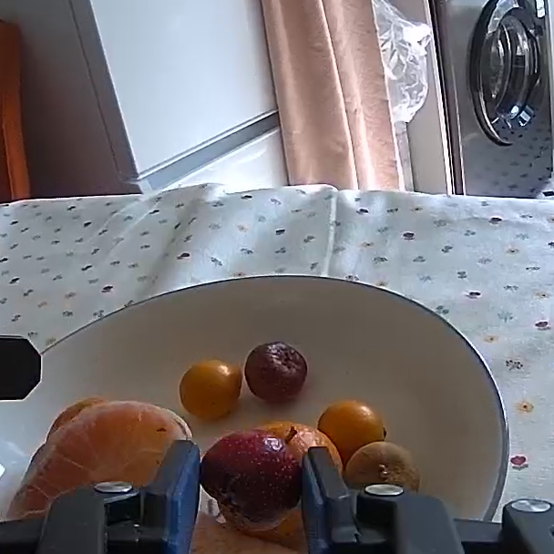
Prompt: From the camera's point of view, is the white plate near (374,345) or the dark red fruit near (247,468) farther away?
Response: the white plate

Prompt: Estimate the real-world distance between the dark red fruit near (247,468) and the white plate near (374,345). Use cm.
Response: 16cm

